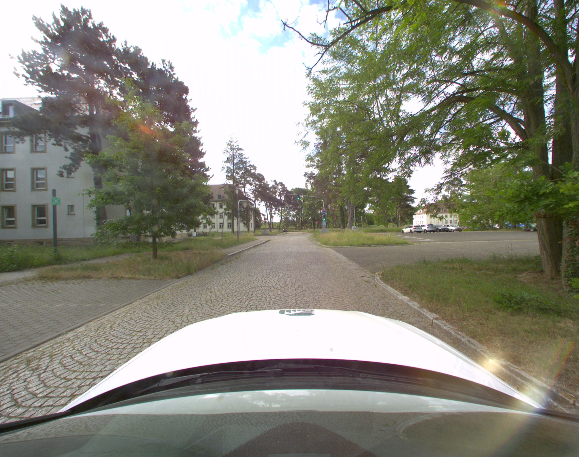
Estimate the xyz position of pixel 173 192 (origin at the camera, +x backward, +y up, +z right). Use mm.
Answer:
(-10497, 1638, -5814)

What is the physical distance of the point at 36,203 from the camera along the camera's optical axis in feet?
66.9

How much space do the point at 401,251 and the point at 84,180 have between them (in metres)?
27.4

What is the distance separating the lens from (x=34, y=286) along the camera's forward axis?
6.49 metres

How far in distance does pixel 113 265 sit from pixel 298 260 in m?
7.84

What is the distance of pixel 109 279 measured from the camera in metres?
7.30

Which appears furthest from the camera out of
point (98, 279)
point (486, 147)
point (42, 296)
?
point (98, 279)

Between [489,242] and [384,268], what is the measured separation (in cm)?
1421

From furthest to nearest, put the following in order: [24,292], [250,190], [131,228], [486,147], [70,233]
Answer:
1. [250,190]
2. [70,233]
3. [131,228]
4. [24,292]
5. [486,147]

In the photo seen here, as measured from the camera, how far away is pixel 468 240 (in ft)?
62.8

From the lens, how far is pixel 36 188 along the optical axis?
67.4 ft

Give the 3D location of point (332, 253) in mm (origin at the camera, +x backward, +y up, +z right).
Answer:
(-13161, -1566, 2339)

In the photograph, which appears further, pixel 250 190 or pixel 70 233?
pixel 250 190

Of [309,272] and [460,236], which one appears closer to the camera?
[309,272]

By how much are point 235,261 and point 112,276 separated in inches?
182

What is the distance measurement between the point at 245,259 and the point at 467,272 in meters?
8.92

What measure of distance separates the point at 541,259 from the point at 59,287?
12.5 meters

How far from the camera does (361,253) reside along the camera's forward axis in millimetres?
12143

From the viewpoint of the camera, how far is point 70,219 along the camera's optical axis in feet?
66.5

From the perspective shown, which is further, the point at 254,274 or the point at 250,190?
the point at 250,190

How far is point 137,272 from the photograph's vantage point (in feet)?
25.9

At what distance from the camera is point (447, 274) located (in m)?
5.55

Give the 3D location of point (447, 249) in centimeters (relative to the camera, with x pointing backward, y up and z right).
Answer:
(-1278, -128, 911)
